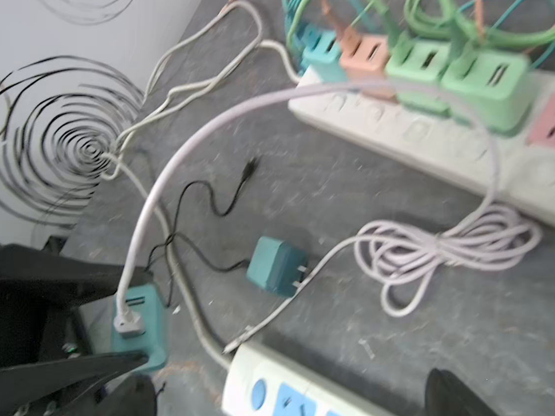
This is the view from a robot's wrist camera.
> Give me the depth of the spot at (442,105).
8.6 in.
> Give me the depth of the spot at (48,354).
8.6 in.
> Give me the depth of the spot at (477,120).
8.0 in.
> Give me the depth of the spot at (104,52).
24.7 in.
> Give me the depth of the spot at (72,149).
25.9 in.
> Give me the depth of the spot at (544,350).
7.4 in.
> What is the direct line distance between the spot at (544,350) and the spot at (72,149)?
29.4 in.
